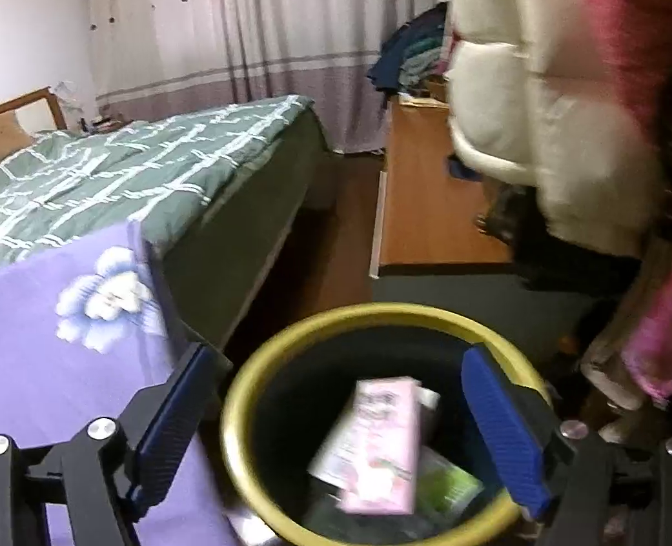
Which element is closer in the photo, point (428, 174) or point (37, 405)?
point (37, 405)

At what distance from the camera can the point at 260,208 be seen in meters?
1.311

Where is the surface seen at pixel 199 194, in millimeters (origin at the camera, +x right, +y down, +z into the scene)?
(-361, -205, 995)

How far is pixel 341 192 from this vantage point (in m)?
2.439

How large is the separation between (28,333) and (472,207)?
784mm

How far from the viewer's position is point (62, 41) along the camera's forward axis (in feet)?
7.465

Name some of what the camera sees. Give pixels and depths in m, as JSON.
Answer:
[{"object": "yellow-rimmed bin", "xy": [244, 446], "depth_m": 0.252}]

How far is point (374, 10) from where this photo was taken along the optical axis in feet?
7.696

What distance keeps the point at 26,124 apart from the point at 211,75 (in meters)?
1.513

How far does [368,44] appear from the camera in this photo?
8.145ft

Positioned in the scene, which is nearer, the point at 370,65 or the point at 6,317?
the point at 6,317

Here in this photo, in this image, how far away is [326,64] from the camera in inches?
102.38

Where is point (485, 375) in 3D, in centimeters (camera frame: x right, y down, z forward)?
(3.8, 2.7, 9.5)

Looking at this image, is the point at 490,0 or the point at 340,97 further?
the point at 340,97

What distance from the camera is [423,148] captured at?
3.770ft

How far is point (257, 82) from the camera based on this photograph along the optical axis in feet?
8.973

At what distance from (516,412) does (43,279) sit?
1.467 feet

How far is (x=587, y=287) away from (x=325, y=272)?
1.389 metres
